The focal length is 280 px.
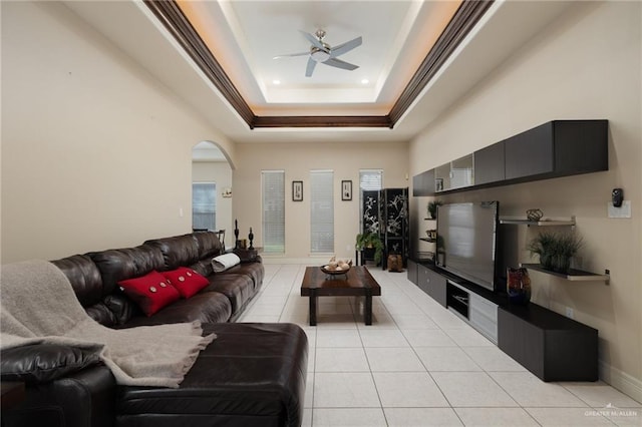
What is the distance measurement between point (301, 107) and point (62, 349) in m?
5.25

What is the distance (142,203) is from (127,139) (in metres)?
0.73

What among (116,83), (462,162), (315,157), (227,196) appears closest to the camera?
(116,83)

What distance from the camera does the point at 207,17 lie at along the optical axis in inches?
119

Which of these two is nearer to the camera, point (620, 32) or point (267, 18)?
point (620, 32)

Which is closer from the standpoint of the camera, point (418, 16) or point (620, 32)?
point (620, 32)

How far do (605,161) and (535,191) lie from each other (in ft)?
2.45

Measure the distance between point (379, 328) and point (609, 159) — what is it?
7.93 ft

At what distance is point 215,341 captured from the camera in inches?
69.8

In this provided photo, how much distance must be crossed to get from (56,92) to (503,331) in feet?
13.8

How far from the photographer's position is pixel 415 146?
6359mm

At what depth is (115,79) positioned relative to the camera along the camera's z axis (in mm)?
2848

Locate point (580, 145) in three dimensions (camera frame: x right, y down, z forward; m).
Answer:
(1.86, -0.49, 2.03)

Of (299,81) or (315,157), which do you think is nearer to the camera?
(299,81)

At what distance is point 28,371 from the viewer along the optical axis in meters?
1.09

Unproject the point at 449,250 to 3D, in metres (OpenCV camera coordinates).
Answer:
(1.80, 0.51, 3.95)

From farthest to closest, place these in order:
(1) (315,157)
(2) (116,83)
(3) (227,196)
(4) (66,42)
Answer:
(3) (227,196) → (1) (315,157) → (2) (116,83) → (4) (66,42)

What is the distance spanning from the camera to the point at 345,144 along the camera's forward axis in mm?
6863

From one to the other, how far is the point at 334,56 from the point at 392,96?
1904mm

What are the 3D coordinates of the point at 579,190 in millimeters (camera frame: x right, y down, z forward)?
(2066, -181, 2264)

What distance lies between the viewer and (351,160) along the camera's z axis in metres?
6.91

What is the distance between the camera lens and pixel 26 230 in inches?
79.5

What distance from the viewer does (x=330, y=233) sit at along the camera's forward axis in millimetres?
6992
